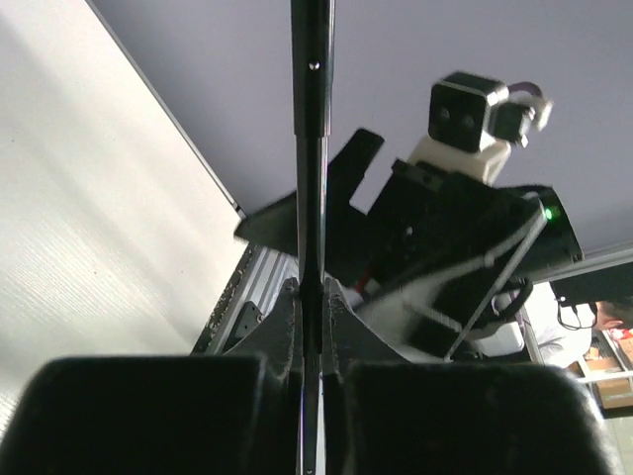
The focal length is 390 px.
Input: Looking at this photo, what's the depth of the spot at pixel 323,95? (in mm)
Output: 86
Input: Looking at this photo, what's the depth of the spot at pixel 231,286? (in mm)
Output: 620
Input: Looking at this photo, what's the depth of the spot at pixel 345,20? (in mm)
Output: 557
